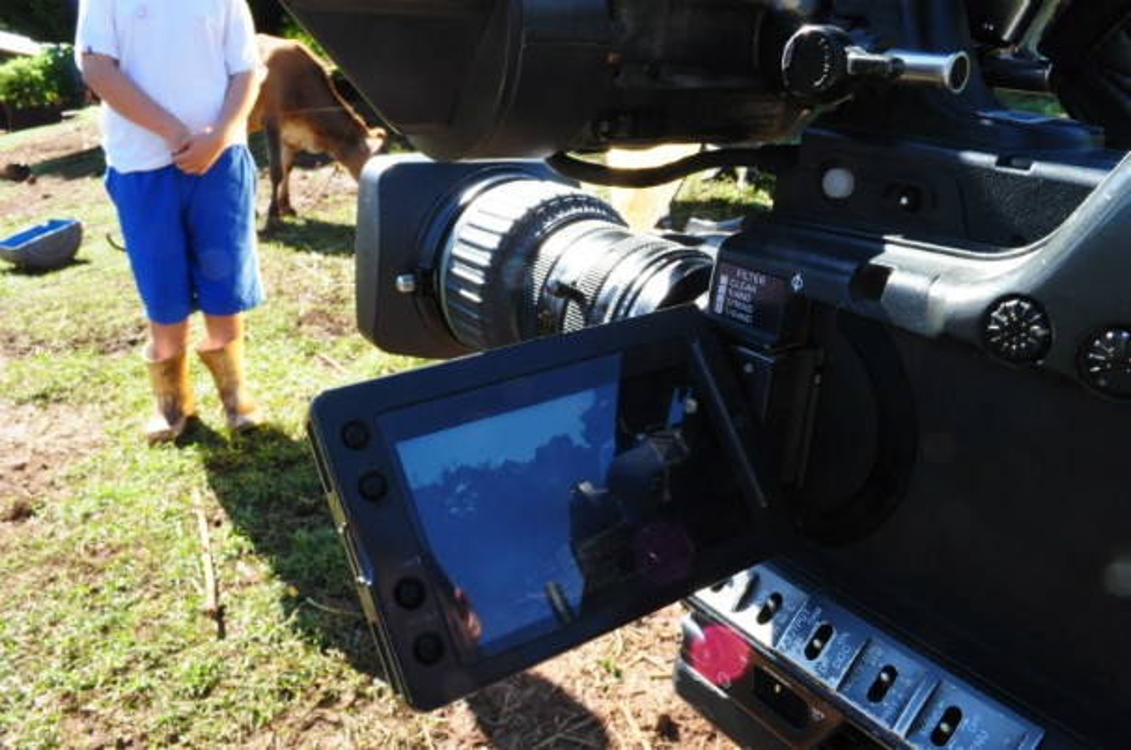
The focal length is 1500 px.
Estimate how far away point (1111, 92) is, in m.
0.680
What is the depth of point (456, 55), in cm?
60.2
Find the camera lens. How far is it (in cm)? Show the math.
Position in the image: (553, 265)
Opposite edges: (433, 265), (710, 265)
Span in the image = 710 - 433 = 277 px
True span: about 14.0 cm
Depth = focal length * true span / span in the image = 1500 * 14.0 / 277 = 75.8 cm
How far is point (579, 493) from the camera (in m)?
0.592
